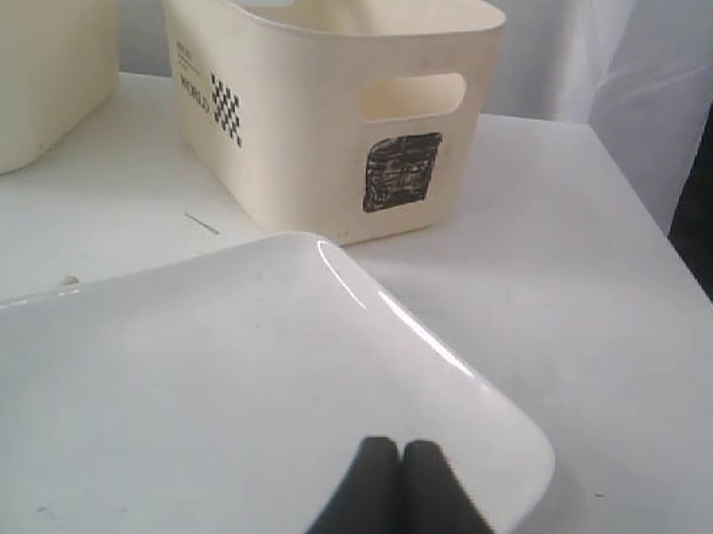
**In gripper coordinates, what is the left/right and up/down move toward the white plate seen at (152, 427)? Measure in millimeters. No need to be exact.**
Left 117 mm, down 102 mm.

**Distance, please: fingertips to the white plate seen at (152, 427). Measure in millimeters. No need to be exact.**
About 248 mm.

